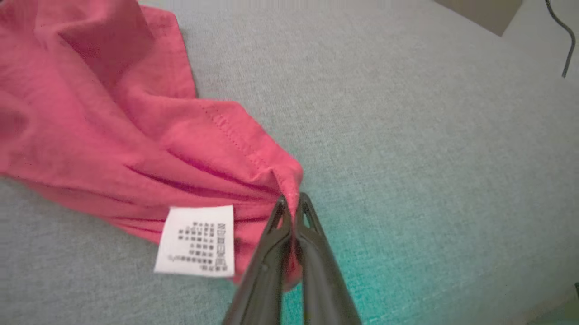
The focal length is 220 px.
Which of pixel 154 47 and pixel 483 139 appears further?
pixel 154 47

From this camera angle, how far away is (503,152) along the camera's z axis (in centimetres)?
14.7

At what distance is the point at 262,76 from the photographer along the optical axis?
0.561 ft

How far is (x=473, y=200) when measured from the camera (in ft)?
0.424

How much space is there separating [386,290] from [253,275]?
78 millimetres

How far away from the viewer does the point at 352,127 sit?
5.85 inches

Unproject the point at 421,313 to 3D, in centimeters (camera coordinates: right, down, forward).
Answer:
(6.4, 6.4, 10.6)

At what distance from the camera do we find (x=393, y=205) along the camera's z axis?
12.5cm

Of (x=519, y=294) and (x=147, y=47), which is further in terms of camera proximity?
(x=147, y=47)

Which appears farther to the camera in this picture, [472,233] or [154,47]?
[154,47]

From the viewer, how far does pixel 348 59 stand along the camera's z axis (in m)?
0.188

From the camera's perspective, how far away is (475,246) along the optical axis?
11.8cm

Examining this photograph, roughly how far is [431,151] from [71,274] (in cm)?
21.0

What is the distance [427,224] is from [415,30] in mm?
219

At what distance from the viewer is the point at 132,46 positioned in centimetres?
16.3

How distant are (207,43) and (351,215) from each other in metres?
0.191

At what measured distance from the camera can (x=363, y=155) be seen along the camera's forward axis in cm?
13.8

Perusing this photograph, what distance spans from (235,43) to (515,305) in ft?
0.873

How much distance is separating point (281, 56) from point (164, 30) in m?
0.103

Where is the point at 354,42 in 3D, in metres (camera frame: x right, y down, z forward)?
(0.060, -0.129, 0.205)

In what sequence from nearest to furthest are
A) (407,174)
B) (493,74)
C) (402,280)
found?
(402,280) < (407,174) < (493,74)

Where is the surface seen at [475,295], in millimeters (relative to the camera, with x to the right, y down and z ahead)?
(93, 58, 109)

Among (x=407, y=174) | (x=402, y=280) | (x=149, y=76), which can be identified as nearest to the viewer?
(x=402, y=280)
